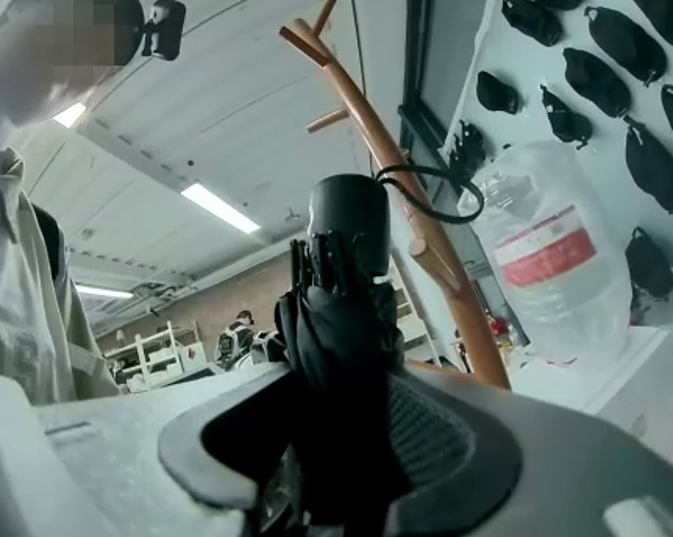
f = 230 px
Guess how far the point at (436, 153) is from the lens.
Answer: 160.5 centimeters
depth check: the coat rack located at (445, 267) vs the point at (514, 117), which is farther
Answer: The point at (514, 117)
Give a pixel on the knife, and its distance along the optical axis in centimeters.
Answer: I don't see any knife in this image.
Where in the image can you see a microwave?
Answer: I'd need a view that shows the microwave, and this one doesn't.
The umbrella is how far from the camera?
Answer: 9.1 centimeters
